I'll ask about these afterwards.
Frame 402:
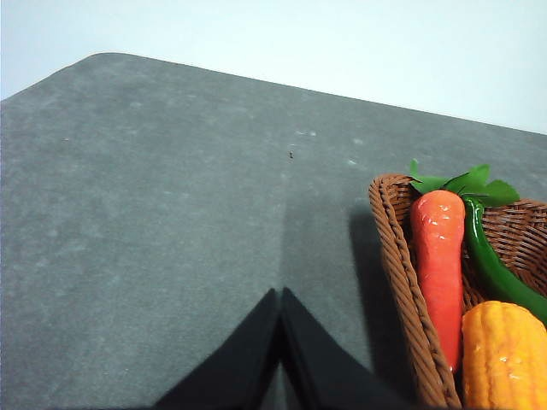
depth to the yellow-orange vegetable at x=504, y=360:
20.2 centimetres
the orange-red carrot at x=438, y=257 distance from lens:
27.5 centimetres
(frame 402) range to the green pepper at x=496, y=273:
29.7 centimetres
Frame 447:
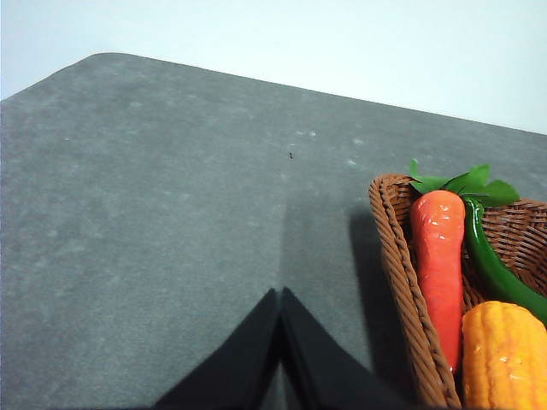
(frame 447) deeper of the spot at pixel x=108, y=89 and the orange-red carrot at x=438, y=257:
The spot at pixel x=108, y=89
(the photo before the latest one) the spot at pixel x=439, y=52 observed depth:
68.6 centimetres
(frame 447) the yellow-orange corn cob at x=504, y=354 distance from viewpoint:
20.5 centimetres
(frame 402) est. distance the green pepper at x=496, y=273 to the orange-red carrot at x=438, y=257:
5.9 centimetres
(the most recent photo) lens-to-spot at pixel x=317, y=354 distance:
8.5 centimetres
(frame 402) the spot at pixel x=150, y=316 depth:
25.2 centimetres
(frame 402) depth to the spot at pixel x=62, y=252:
28.2 centimetres
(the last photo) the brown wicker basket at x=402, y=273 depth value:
23.5 centimetres
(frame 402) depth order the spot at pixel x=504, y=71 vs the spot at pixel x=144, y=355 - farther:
The spot at pixel x=504, y=71
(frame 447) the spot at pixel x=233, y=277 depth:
29.4 centimetres
